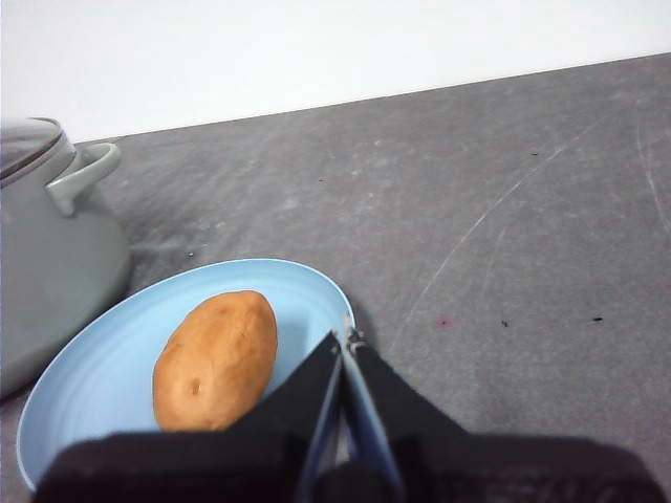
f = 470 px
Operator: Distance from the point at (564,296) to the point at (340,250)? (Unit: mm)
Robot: Looks like 177 millimetres.
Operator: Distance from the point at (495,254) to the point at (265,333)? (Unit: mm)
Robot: Looks like 185 millimetres.
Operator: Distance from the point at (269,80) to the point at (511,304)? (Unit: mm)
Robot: Looks like 603 millimetres.
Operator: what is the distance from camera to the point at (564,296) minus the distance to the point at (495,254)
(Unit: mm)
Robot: Looks like -50 millimetres.
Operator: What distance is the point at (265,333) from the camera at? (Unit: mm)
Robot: Around 272 millimetres.
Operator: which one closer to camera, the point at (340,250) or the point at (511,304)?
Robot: The point at (511,304) is nearer the lens.
